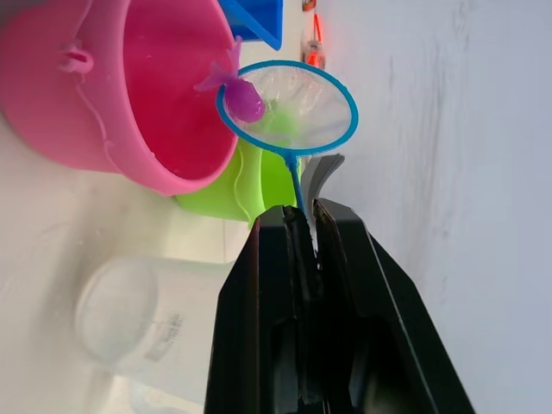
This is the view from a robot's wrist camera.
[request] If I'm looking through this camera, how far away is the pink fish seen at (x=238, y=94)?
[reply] 0.180 m.
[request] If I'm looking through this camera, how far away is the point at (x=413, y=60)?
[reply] 0.687 m.
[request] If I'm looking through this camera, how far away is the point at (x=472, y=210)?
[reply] 0.707 m.
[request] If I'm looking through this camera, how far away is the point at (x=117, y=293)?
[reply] 0.232 m.
